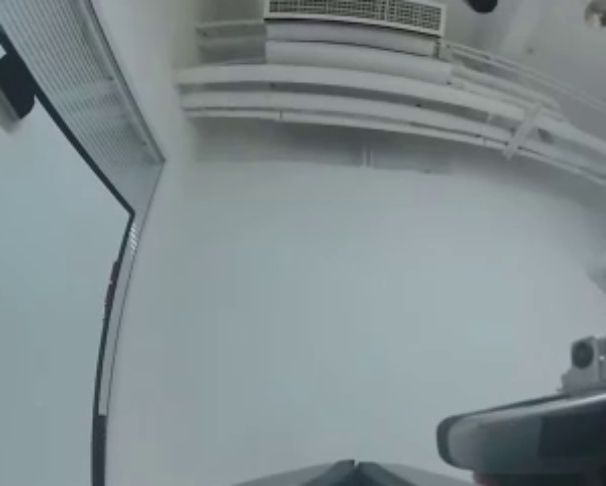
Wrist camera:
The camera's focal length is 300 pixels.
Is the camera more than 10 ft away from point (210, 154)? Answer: No.
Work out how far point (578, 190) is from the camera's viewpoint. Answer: Maybe 6.6 ft.
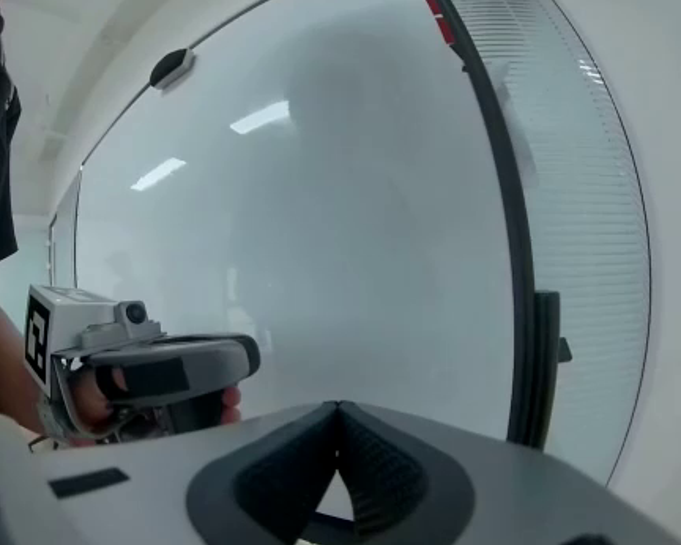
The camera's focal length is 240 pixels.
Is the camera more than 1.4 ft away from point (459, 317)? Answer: No.
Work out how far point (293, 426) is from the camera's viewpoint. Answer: Maybe 0.3 ft.
